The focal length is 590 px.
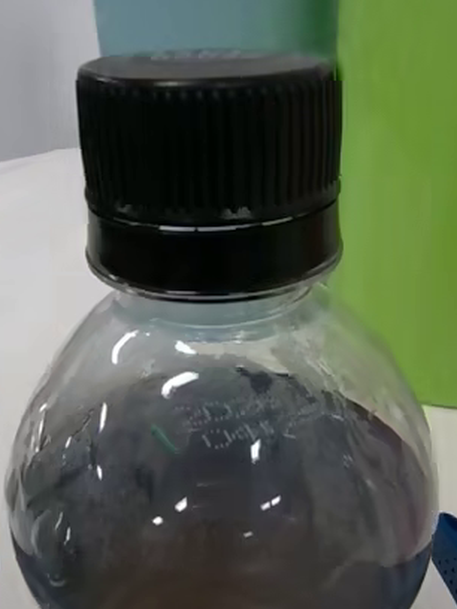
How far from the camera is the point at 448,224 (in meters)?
0.27

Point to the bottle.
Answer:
[226, 488]

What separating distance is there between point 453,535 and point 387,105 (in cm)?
20.1

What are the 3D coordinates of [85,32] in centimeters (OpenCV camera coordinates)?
(-17.2, -32.5, 73.5)

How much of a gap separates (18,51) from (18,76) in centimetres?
4.0

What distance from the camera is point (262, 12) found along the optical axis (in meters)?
0.32

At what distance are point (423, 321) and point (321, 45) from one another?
0.523 feet

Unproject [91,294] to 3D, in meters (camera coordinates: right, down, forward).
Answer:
(-0.102, -0.006, 0.438)

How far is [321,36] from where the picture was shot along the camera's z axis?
33.1cm

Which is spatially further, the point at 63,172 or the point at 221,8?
the point at 63,172

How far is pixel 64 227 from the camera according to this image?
56.5 cm

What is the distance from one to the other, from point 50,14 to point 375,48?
25.33 inches

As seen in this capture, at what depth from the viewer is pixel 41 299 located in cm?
43.1

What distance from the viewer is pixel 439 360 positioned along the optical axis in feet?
1.00

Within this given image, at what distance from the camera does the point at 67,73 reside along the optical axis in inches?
31.60

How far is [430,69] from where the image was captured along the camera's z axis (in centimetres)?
25.3

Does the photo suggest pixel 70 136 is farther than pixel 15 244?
Yes
